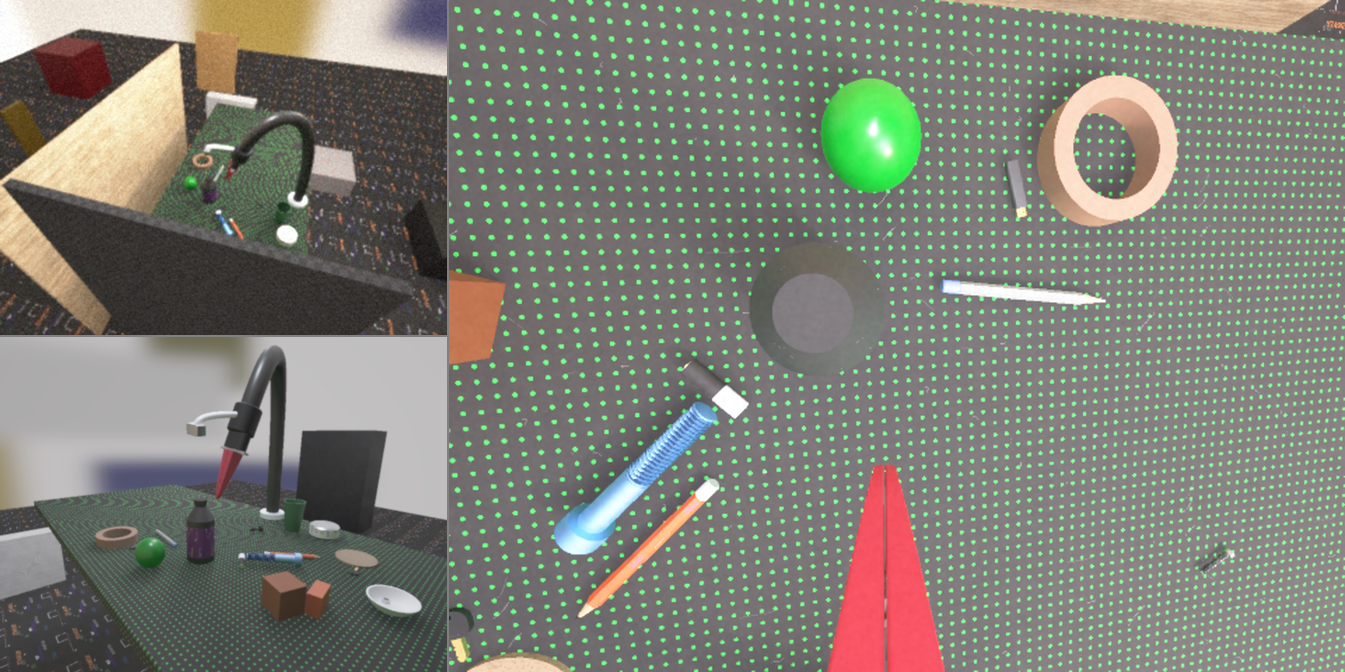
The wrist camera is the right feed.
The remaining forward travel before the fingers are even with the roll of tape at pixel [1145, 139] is 20.6 centimeters.
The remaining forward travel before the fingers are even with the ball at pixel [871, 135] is 11.8 centimeters.
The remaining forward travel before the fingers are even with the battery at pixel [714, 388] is 10.3 centimeters.
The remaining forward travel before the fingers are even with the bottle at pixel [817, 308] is 0.6 centimeters.
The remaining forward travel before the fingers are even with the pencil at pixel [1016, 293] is 15.6 centimeters.
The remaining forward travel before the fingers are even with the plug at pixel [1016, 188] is 18.4 centimeters.
